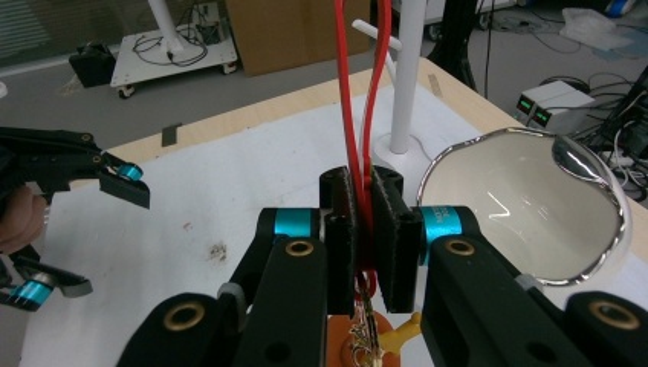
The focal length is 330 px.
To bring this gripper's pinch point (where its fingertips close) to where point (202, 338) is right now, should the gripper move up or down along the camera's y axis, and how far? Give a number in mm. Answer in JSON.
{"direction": "down", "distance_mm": 17}

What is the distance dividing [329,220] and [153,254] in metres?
0.308

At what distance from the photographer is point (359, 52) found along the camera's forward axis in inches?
76.64

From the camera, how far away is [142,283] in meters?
0.307

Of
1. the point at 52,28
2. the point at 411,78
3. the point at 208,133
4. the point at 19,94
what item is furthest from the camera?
the point at 52,28

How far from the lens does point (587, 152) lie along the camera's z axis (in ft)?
0.688

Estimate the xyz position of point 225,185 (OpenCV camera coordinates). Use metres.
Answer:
(-0.114, 0.003, 0.386)

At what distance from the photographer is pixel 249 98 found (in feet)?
5.572

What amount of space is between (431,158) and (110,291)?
34.8 cm

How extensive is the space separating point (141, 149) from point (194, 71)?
1671 millimetres

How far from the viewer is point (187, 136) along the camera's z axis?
483mm

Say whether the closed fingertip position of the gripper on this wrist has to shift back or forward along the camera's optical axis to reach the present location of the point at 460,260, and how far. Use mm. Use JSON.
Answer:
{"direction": "back", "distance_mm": 47}

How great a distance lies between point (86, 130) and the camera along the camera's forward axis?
1625 millimetres

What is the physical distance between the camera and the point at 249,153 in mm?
422

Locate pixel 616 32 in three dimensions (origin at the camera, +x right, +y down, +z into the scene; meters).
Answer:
(1.654, -0.847, 1.867)

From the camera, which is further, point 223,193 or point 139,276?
point 223,193

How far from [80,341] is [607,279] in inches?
15.18

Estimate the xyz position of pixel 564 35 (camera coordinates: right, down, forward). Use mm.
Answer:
(1403, -856, 1918)

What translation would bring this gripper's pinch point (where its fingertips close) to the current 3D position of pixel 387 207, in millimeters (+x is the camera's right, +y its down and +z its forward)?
(8, 0, -27)

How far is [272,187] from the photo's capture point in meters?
0.378

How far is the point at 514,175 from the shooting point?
26.8cm

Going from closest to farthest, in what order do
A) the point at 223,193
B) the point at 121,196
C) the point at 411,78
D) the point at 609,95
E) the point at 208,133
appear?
the point at 121,196, the point at 411,78, the point at 223,193, the point at 208,133, the point at 609,95

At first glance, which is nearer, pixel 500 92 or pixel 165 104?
pixel 500 92

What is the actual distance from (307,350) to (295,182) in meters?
0.335

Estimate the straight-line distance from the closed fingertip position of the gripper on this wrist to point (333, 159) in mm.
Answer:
289

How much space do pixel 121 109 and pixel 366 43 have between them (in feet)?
4.551
